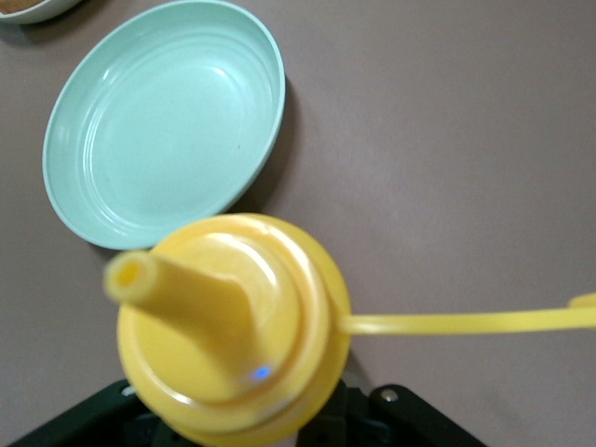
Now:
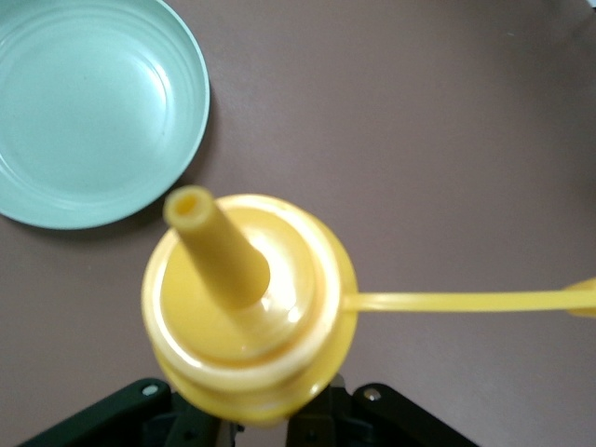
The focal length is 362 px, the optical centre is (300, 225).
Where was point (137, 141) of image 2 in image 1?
[212, 157]
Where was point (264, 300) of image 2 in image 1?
moved
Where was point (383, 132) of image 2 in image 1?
[528, 114]
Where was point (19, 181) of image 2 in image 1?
[102, 206]
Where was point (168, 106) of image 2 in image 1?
[245, 118]
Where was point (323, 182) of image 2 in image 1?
[438, 190]
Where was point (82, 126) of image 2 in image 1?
[163, 148]
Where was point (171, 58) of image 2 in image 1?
[252, 68]
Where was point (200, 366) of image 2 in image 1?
moved
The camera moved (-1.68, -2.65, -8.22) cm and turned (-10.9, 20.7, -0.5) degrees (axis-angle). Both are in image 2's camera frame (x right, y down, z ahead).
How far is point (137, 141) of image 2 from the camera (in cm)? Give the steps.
Match in image 1: (212, 157)
Lens distortion: small
With the camera's turn undone = (212, 157) rotated by (10.9, -20.7, 0.5) degrees = (41, 59)
Shift in x = 41 - 137 = -96 px
Pixels from centre = 41 - 300 = -259 px
Depth = (focal length * move right - pixels from centre * move ahead) / shift = (362 * (-1.68) - (-259) * (-8.22)) / (-96) = (-608.16 - 2128.98) / (-96) = -2737.14 / (-96) = 28.5 cm
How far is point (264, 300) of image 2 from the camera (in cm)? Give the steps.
Match in image 1: it moved, so can't triangulate
Depth ≈ 8.6 cm
